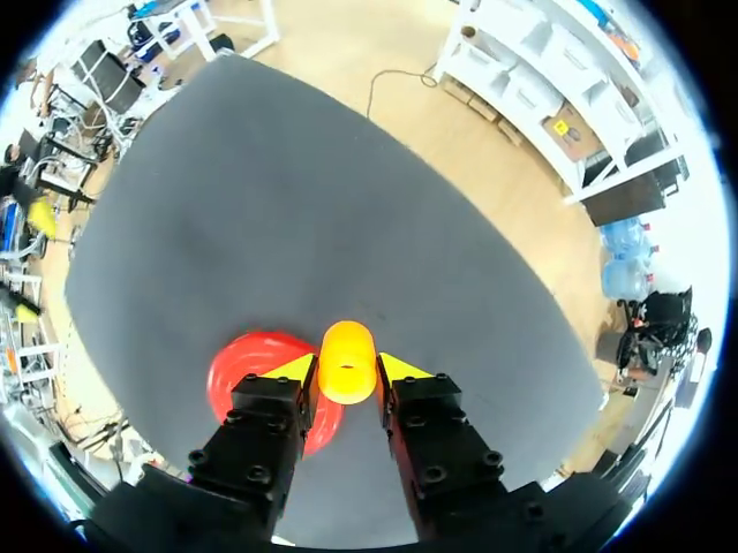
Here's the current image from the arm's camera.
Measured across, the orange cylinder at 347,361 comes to 26 mm.
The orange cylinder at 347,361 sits 103 mm from the camera.
